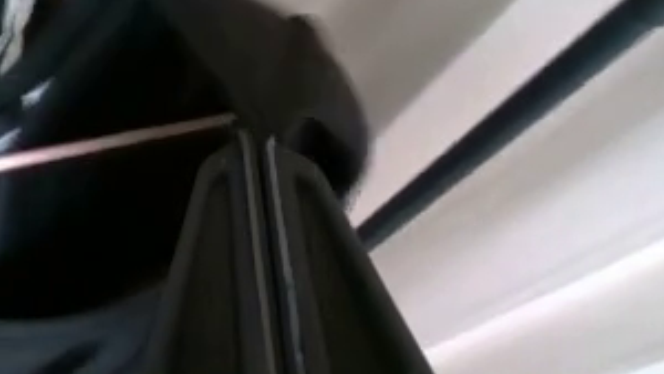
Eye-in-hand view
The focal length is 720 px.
- From where this photo was taken, how far away is the surface at x=532, y=102 (cm)?
- Seen from the camera, the surface at x=532, y=102 lies at a depth of 36.6 centimetres.
- What distance separates the surface at x=457, y=38 from the camera (cm)?
- The photo places the surface at x=457, y=38 at a depth of 57.5 centimetres.
- distance the surface at x=392, y=262 and the surface at x=457, y=38
Answer in cm.
- The direct distance between the surface at x=392, y=262 and the surface at x=457, y=38 works out to 34.7 centimetres.
- Camera-to-surface at x=392, y=262 range (cm)?
- The surface at x=392, y=262 sits 85.6 centimetres from the camera.
- Determine whether the surface at x=516, y=175 is located at a distance greater than 100 centimetres from the camera. Write 1 for yes and 0 for no.
- 0
- Tell me the distance from the viewpoint to the surface at x=527, y=43. Answer in cm.
- The surface at x=527, y=43 lies at roughly 55.1 centimetres from the camera.
- Please compare the surface at x=408, y=69 and the surface at x=558, y=29 and say which is nearer to the camera.
- When the surface at x=408, y=69 and the surface at x=558, y=29 are compared by distance to the camera, the closer is the surface at x=558, y=29.
